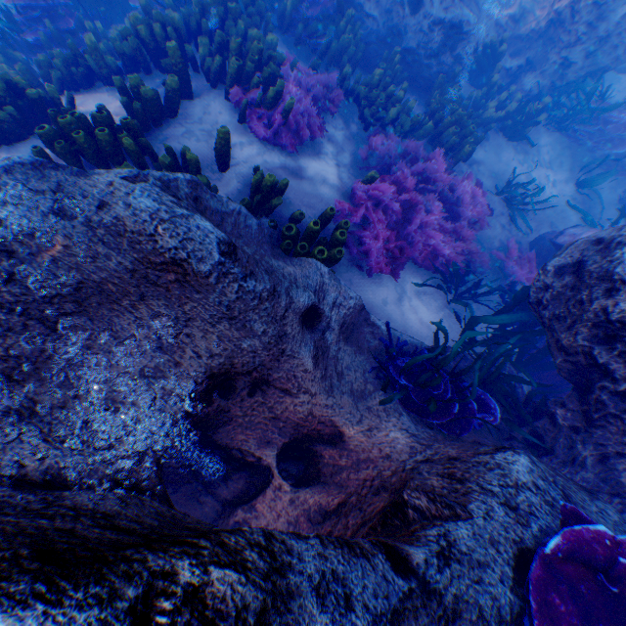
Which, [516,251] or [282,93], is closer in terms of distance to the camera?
[282,93]

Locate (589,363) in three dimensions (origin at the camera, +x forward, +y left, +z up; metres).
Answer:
(3.05, -2.69, -0.49)

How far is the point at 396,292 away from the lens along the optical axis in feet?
16.4

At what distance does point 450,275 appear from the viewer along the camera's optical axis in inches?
222

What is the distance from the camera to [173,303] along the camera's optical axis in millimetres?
2395

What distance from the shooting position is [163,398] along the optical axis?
7.60 feet

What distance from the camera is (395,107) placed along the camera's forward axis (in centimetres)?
616

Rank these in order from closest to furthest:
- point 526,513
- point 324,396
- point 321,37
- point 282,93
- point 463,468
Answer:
point 526,513 < point 463,468 < point 324,396 < point 282,93 < point 321,37

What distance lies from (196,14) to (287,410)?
6.74m

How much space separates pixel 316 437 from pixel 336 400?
0.45 meters

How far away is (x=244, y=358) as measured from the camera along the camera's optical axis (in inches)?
107

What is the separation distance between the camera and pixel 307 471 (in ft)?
10.3

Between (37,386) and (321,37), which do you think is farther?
(321,37)

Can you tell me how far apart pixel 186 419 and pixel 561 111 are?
37.6 ft

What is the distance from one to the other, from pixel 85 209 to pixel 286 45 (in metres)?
6.70

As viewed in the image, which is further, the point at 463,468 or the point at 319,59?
the point at 319,59

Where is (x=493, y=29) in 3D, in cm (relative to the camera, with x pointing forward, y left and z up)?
(805, -464, 728)

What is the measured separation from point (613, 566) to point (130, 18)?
27.3 feet

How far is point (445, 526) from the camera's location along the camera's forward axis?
77.6 inches

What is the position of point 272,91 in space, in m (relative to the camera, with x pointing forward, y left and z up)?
(4.57, 0.59, 3.23)

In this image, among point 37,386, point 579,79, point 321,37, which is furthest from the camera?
point 579,79

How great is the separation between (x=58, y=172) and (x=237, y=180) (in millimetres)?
2322

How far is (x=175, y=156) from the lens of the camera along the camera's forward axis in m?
3.80
